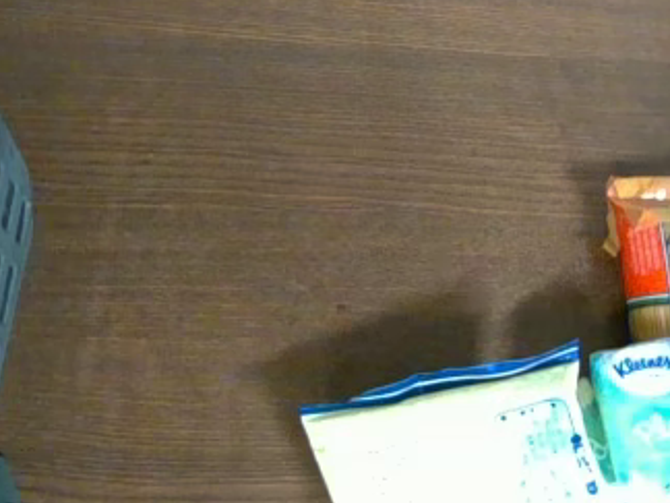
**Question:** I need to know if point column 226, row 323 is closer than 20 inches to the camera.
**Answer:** Yes.

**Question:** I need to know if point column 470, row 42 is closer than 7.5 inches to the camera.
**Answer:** No.

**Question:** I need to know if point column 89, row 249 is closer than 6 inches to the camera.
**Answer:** No.

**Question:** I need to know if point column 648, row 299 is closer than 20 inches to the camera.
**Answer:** Yes.

